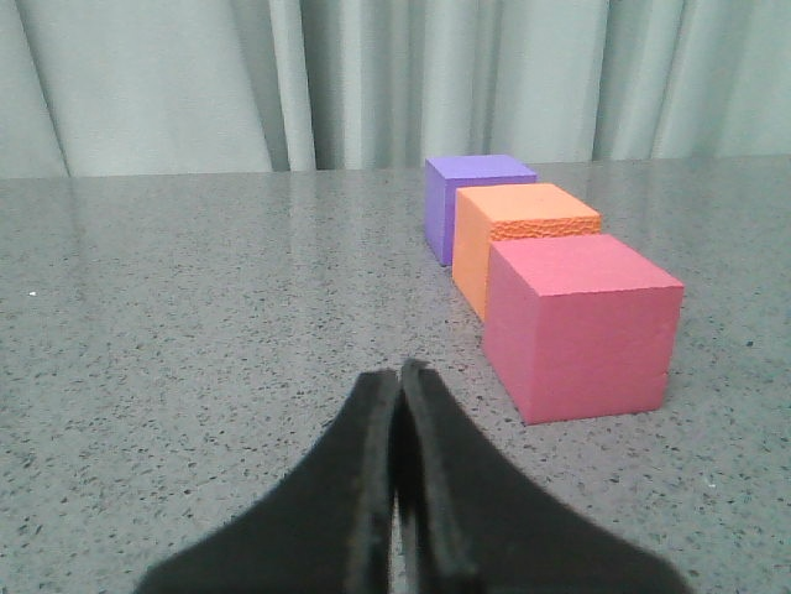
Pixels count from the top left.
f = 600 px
**Which object, the pink-red cube near (580, 324) or the purple cube near (477, 170), has more distance to the camera?**
purple cube

**Can you tell how far the orange cube near (518, 228) is from the camera? Report lengths in cm. Just the number.**
30.6

**I need the width of the pink-red cube near (580, 324). Report lengths in cm. Just the number.**
8.3

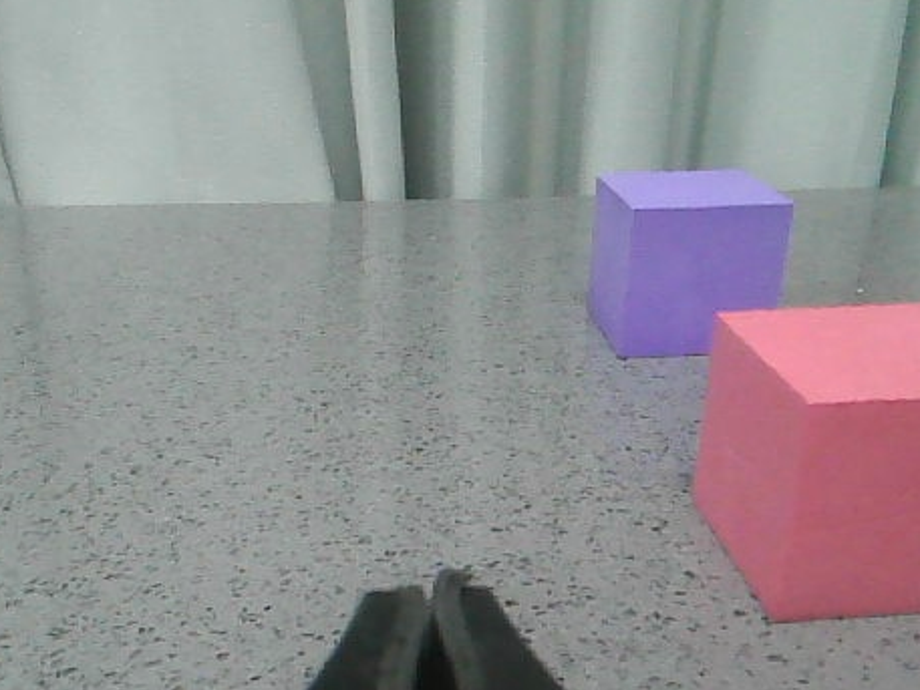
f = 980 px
**Which object, the purple cube near (689, 256) or the pink-red cube near (872, 455), has more distance to the camera?**
purple cube

**I need the width of the purple cube near (689, 256). Report lengths in cm. Just the number.**
8.0

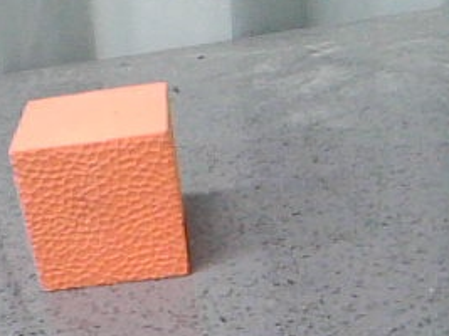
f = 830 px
**I need the width of the orange cube near (100, 189). Report lengths in cm. Just the number.**
6.0

